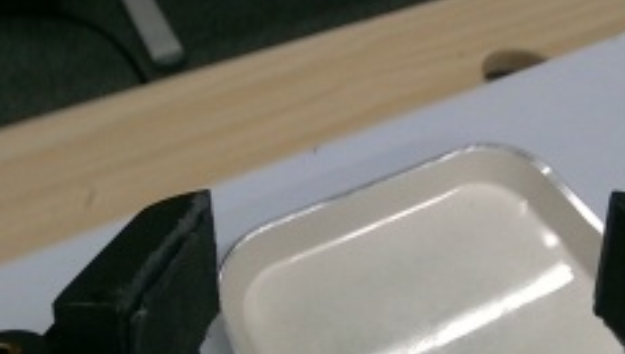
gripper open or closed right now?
Open, jaws wide apart.
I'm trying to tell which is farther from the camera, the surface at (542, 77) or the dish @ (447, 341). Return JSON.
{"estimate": "surface at (542, 77)"}
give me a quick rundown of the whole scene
A shallow off-white tray with rounded corners and a shiny rim sits on a pale surface, and it looks empty in the part that's visible. Two black gripper jaws show at the left and right edges. Behind it is a strip of light wood with a round hole near it, and a dark floor area at the top left.
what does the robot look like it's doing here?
It seems to be working at or reaching toward something on the tabletop, but the exact task isn't clear from this one frame.
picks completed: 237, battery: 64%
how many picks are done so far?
237 picks have been completed.
